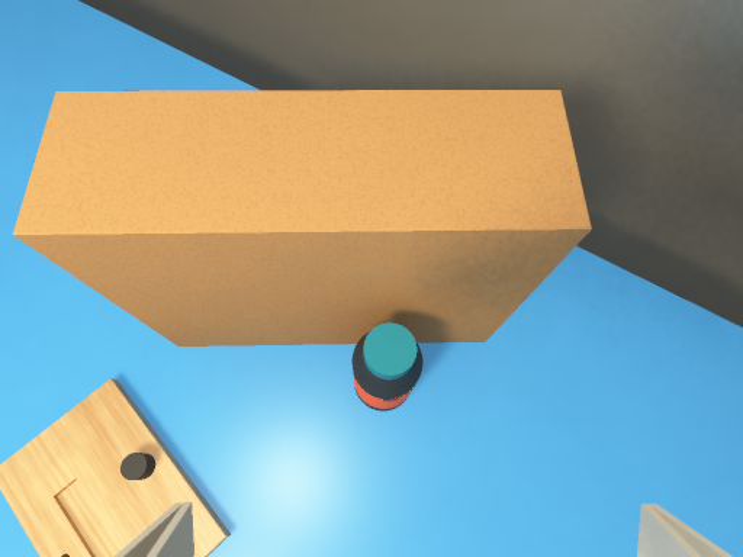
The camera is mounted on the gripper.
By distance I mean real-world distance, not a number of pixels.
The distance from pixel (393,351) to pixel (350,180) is 104 mm.
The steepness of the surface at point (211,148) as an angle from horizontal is 0 degrees.
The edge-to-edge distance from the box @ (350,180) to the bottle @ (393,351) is 7 mm.
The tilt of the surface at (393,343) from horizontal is 0 degrees.
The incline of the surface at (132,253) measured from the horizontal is 90 degrees.
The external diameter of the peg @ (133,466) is 17 mm.
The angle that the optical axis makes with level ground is 68 degrees.
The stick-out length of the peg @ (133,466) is 15 mm.
